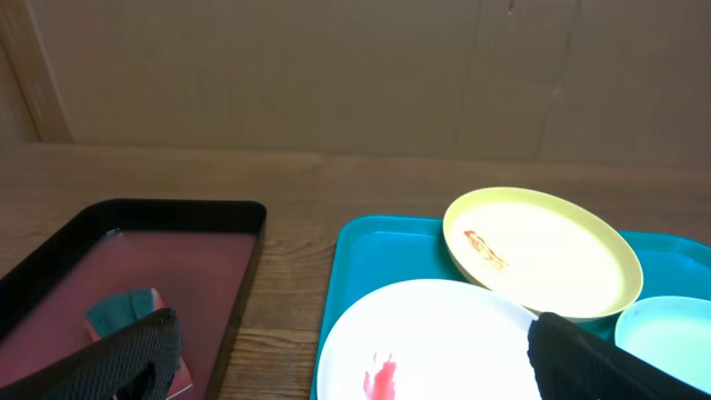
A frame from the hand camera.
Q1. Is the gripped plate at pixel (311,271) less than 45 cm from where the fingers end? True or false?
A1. I can't see the gripped plate here.

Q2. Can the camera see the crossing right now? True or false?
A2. false

Q3. Give the pixel coordinates of a white plate.
A3. (438,340)

Q4. is there a yellow-green plate here
True or false?
A4. true

